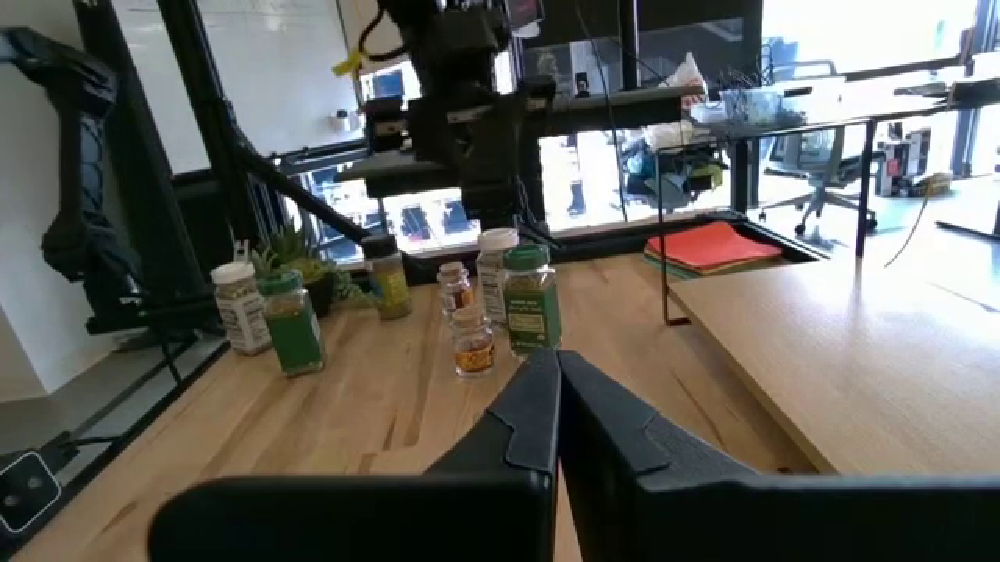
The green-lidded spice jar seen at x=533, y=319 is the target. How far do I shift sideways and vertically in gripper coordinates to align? right 1.1 cm, down 14.9 cm
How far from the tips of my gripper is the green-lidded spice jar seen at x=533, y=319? 38.8 cm
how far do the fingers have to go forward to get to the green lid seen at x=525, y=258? 37.4 cm
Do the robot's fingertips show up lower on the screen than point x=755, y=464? no
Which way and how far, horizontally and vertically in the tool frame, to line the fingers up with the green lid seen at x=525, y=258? right 0.3 cm, down 9.1 cm
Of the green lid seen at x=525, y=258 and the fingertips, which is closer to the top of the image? the green lid seen at x=525, y=258
